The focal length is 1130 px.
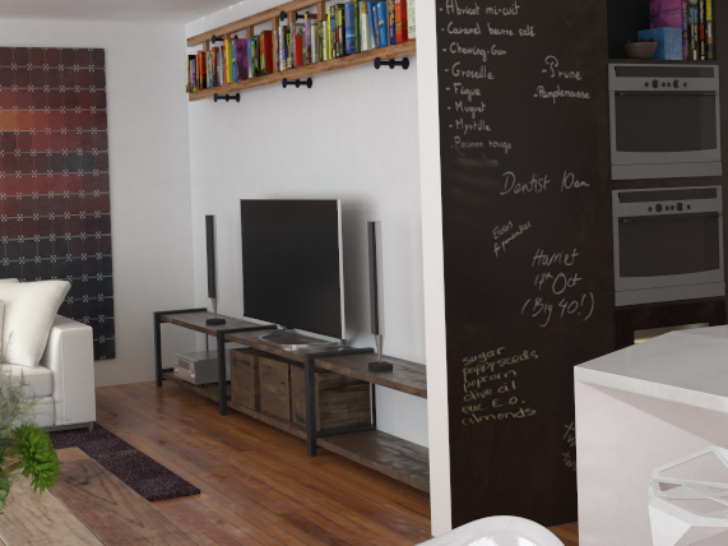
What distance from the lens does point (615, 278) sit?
4.64 m

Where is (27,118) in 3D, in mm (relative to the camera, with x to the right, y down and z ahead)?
(-2238, -1028, 7320)

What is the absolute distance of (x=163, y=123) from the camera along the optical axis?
7.81 m

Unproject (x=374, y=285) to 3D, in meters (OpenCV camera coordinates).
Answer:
(0.04, 0.05, 5.23)

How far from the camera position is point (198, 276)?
792cm

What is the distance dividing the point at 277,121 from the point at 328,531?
2.88m

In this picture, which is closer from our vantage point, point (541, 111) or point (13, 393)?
point (13, 393)

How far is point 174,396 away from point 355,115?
2.50 meters

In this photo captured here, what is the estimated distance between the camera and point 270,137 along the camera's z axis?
6729mm

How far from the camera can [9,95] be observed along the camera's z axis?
23.8ft

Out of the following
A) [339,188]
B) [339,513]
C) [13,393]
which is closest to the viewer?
[13,393]

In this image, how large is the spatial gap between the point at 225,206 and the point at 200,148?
564 millimetres

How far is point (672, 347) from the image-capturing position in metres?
3.16

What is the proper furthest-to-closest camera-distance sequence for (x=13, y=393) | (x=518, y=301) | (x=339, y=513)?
(x=339, y=513), (x=518, y=301), (x=13, y=393)

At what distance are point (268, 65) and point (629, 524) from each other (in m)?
4.00

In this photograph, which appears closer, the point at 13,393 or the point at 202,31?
the point at 13,393

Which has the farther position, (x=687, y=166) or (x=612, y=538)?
(x=687, y=166)

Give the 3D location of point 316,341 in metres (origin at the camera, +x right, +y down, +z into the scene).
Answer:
(-0.26, 0.37, 6.26)

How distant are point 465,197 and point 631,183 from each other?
0.80 metres

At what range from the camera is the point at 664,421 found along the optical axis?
9.25 feet

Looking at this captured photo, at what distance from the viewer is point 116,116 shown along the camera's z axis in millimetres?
7637

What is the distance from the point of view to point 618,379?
2.88m

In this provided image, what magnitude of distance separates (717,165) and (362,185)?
5.74ft
